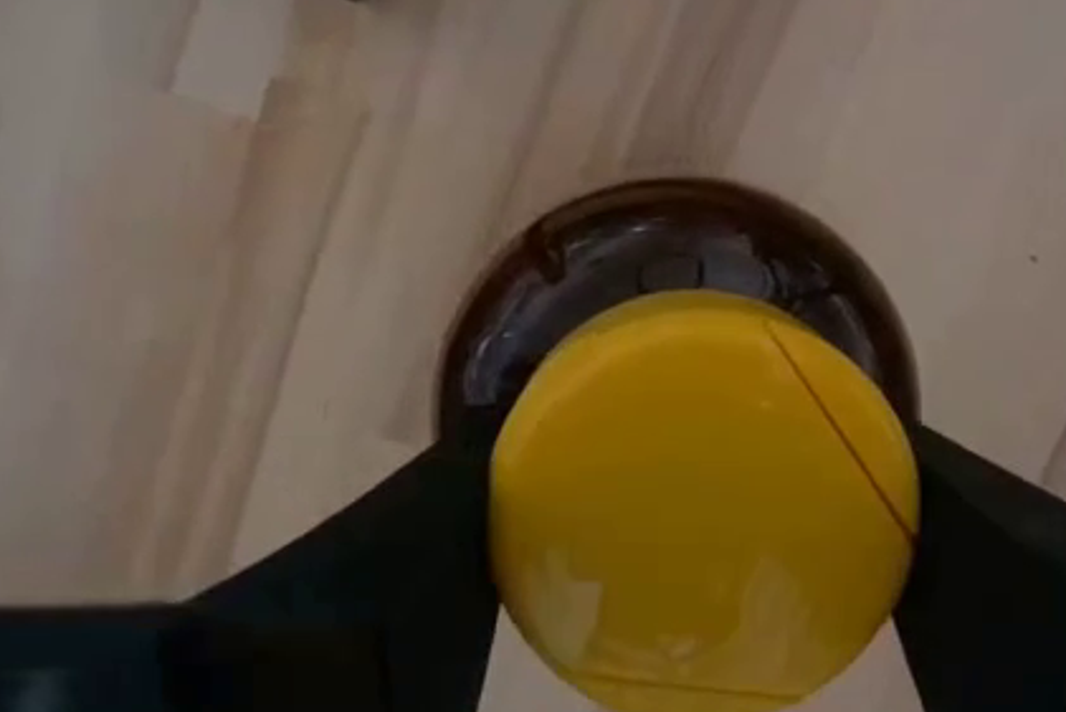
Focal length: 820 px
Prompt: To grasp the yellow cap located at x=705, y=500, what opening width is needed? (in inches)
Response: ~1.7 in

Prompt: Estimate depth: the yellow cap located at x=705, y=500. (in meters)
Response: ~0.080 m

